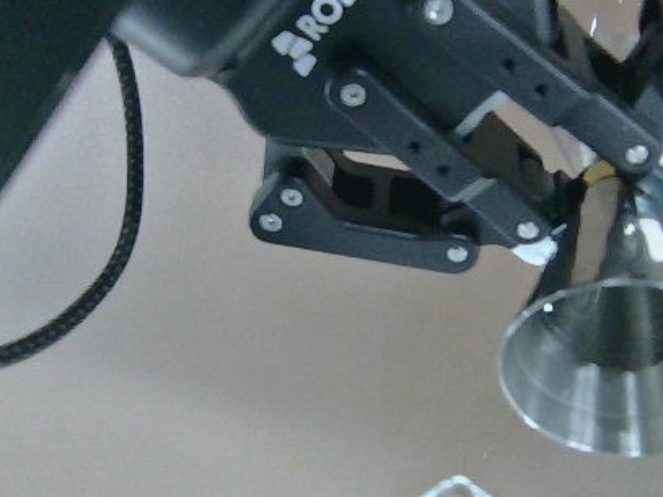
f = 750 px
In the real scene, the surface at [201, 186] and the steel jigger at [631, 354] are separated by 36.4 centimeters, point to point.
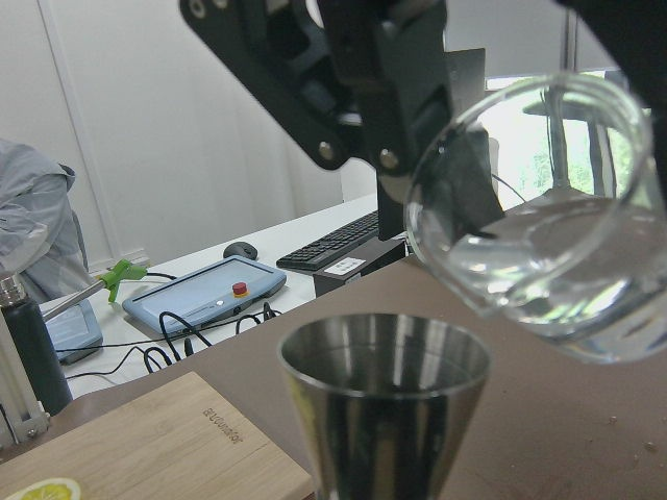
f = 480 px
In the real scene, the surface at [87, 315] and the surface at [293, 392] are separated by 100.7 centimeters, point to point.
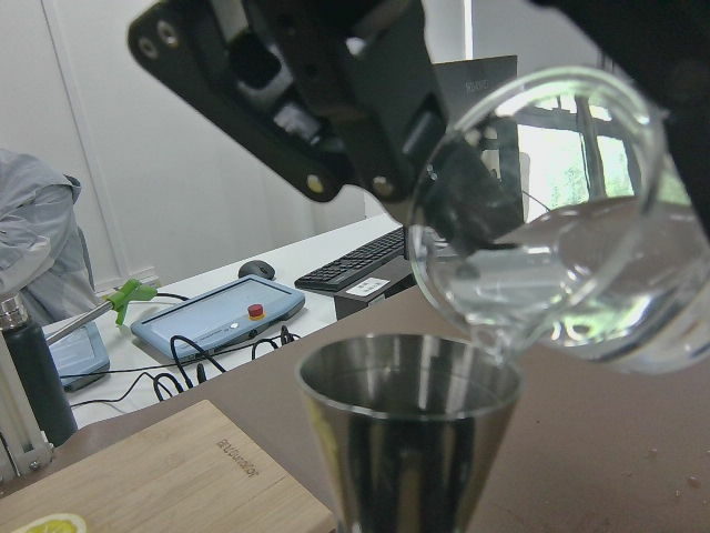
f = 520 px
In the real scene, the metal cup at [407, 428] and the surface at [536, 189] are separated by 5.9 centimeters, point to point.
